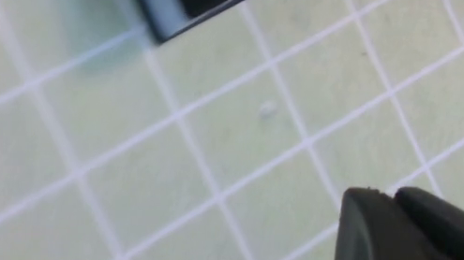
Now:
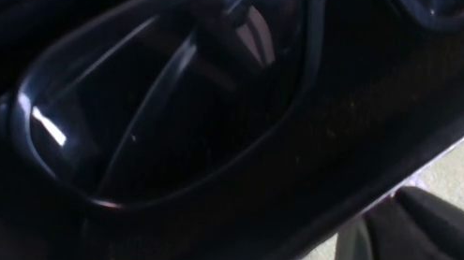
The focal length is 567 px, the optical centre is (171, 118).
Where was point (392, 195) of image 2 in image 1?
on the gripper
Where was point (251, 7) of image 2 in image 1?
out of view
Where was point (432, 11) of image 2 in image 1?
out of view
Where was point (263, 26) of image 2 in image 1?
out of view
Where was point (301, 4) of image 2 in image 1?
out of view
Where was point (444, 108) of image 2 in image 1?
out of view
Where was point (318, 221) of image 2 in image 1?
out of view
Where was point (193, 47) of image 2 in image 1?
out of view
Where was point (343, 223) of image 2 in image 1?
on the gripper
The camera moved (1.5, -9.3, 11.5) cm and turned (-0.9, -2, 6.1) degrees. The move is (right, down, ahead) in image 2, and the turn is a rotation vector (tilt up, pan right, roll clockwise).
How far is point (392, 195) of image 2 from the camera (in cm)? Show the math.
Same point in image 1: it moves with the camera, so can't triangulate
Depth ≈ 10.5 cm
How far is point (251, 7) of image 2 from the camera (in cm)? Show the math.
Same point in image 1: out of view, so can't triangulate
Depth ≈ 9.5 cm
